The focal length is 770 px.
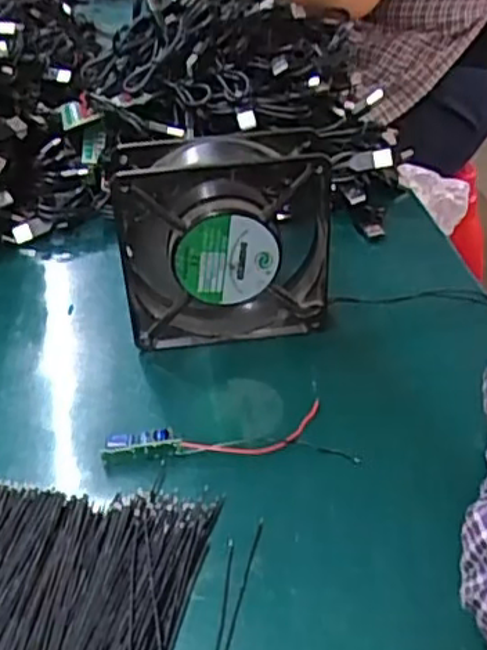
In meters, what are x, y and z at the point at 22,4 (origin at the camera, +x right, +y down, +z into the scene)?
(-0.247, -0.359, 0.868)

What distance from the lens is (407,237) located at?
0.576 m

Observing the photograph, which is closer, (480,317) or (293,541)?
(293,541)

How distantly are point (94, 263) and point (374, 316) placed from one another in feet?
0.672

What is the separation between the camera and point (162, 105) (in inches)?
24.01

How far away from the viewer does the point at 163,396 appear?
500 mm

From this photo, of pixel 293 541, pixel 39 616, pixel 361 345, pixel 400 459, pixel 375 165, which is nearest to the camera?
pixel 39 616

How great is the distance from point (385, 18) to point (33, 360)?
78.7 cm

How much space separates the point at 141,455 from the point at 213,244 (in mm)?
125

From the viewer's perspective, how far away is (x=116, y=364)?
1.529ft

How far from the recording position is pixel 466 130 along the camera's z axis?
3.693 feet

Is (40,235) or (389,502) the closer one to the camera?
(389,502)

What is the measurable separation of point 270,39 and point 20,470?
404 millimetres

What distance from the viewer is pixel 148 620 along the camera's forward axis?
1.058ft

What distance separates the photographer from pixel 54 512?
0.365 m

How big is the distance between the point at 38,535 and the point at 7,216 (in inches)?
11.50

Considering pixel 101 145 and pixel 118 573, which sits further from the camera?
pixel 101 145

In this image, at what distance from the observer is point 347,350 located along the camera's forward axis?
0.472 metres

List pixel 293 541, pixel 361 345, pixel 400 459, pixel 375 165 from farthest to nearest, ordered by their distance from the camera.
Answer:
1. pixel 375 165
2. pixel 361 345
3. pixel 400 459
4. pixel 293 541

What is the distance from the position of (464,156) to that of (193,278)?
2.720 feet

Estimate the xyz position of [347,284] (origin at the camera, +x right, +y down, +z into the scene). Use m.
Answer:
(0.070, -0.027, 0.517)

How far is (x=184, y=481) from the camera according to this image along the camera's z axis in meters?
0.392

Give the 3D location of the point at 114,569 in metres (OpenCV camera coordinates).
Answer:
(-0.058, 0.109, 0.344)
